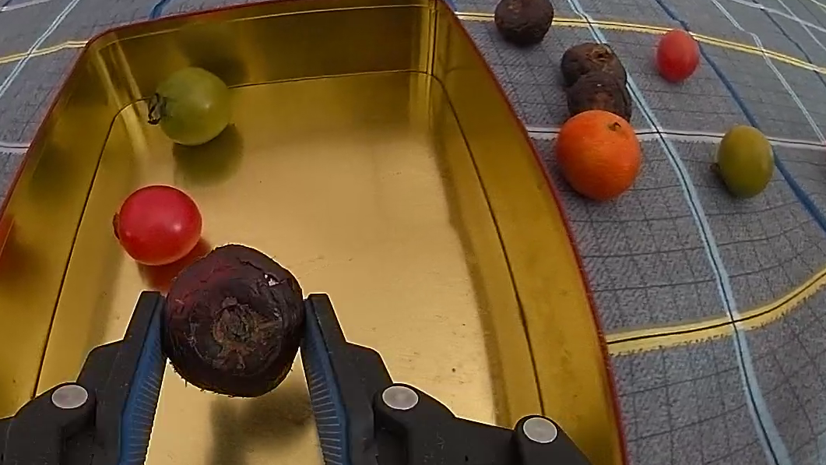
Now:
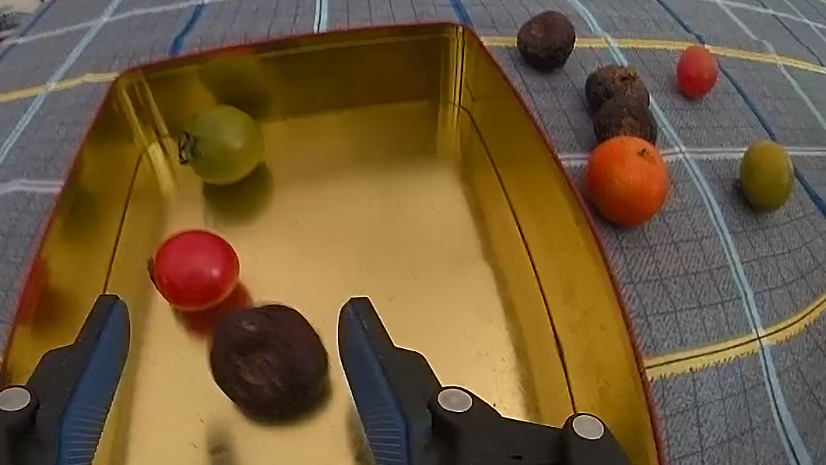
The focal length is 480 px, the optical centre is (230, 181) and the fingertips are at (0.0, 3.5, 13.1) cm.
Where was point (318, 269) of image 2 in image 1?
[282, 229]
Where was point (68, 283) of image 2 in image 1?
[35, 238]
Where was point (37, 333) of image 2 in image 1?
[3, 288]
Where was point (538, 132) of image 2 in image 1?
[506, 103]
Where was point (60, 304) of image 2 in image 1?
[26, 260]
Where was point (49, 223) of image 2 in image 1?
[15, 180]
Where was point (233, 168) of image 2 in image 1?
[202, 129]
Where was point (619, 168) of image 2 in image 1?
[589, 141]
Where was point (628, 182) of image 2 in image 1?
[598, 154]
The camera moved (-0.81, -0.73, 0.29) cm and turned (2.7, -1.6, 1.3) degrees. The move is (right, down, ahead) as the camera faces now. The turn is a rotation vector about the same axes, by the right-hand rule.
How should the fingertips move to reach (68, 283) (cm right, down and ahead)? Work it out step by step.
Match in image 1: (35, 238)
Lens distortion: too large to triangulate
Depth ≈ 16.8 cm
Right of the camera ≈ -6.0 cm
Down from the camera ≈ 3.7 cm
From the fingertips = (right, down, depth) - fingertips = (-6.0, 3.7, 16.8) - (0.0, 3.5, 13.1) = (-6.0, 0.2, 3.7) cm
Would closing now pinch that exact spot? no
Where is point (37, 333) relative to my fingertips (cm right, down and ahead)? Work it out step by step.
Match in image 1: (3, 288)
Lens distortion: too large to triangulate
Depth ≈ 14.3 cm
Right of the camera ≈ -6.3 cm
Down from the camera ≈ 5.0 cm
From the fingertips = (right, down, depth) - fingertips = (-6.3, 5.0, 14.3) - (0.0, 3.5, 13.1) = (-6.3, 1.5, 1.2) cm
Would closing now pinch that exact spot? no
